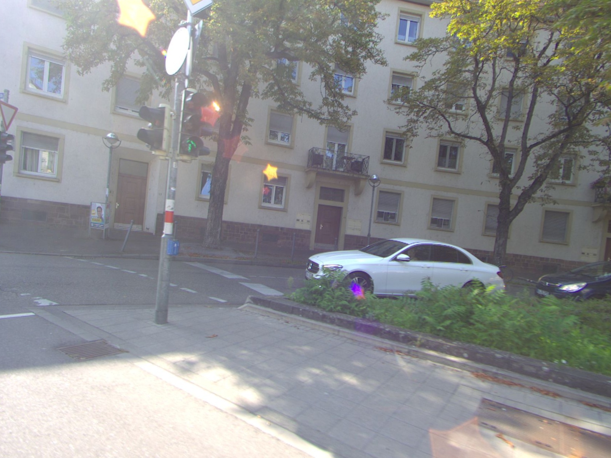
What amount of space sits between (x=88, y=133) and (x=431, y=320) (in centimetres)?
1536

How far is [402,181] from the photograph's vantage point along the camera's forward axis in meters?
20.2

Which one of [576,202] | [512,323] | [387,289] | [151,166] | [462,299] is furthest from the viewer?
[576,202]

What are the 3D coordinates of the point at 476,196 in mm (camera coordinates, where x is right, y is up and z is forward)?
(9207, 1666, 20536)

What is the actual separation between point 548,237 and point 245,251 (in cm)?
1639

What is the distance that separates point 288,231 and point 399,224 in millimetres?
5977

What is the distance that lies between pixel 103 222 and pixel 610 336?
14.0m

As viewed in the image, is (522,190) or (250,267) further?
(522,190)

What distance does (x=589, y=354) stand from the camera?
4.46 meters

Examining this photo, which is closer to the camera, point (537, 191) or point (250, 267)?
point (250, 267)

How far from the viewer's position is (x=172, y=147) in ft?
16.3

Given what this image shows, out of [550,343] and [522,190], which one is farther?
[522,190]

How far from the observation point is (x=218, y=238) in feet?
47.1

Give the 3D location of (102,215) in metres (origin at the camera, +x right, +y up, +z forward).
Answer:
(-7.22, 0.46, 13.23)

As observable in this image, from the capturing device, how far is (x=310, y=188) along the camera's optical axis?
63.1 feet

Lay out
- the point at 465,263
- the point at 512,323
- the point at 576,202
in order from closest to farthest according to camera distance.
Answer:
the point at 512,323 < the point at 465,263 < the point at 576,202

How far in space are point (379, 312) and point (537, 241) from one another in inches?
735

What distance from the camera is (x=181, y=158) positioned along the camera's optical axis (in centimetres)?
503

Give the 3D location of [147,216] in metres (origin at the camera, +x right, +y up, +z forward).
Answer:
(-7.10, 0.55, 16.84)

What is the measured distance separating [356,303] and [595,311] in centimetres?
493

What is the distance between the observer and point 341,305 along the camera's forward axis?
586 cm

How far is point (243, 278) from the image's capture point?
9370 millimetres

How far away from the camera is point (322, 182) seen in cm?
1935
